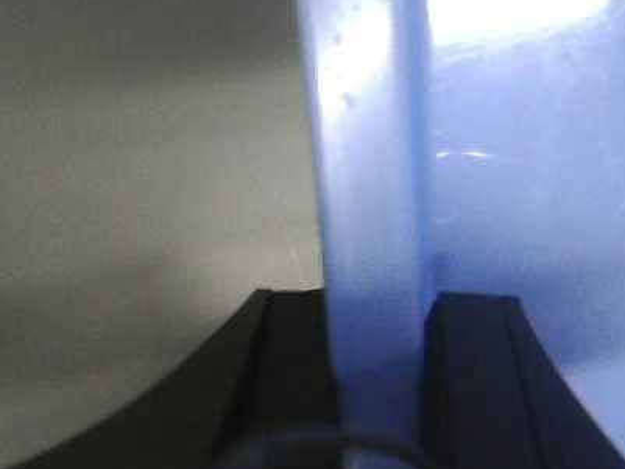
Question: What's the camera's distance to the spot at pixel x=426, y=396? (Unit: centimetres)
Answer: I'd estimate 9.8 centimetres.

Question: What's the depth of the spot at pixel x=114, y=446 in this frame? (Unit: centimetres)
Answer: It's roughly 7.4 centimetres from the lens.

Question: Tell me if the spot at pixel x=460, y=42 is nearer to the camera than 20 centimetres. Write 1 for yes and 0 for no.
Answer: 1

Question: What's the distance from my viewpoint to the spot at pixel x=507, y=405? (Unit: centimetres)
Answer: The depth is 8.4 centimetres.

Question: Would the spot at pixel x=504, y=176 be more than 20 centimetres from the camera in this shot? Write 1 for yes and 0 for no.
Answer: 0

